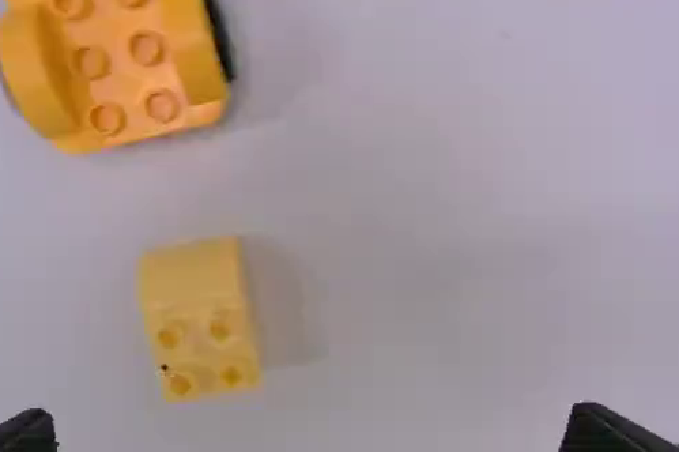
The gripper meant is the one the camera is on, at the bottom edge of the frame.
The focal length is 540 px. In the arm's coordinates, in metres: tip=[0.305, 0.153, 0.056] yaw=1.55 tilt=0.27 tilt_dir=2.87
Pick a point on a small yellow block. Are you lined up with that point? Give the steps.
Small yellow block: at (202, 319)
Spot straight below the gripper: (294, 290)
Error right in the image: about -0.029 m
Error up in the image: about -0.002 m
Image right, in the arm's axes = (cos(yaw), sin(yaw)) = (cos(1.55), sin(1.55)) = (0.021, 1.000)
Image up, in the arm's axes = (-sin(yaw), cos(yaw)) = (-1.000, 0.021)
Move = error right * image right + error up * image up = -0.029 * (0.021, 1.000) + (-0.002) * (-1.000, 0.021) = (0.001, -0.029) m
Target = tip + move = (0.305, 0.153) + (0.001, -0.029) = (0.306, 0.124) m
Length of the move = sqrt(0.001^2 + (-0.029)^2) = 0.029 m
Lined up (within 0.02 m)? 0.029 >= 0.02, so no
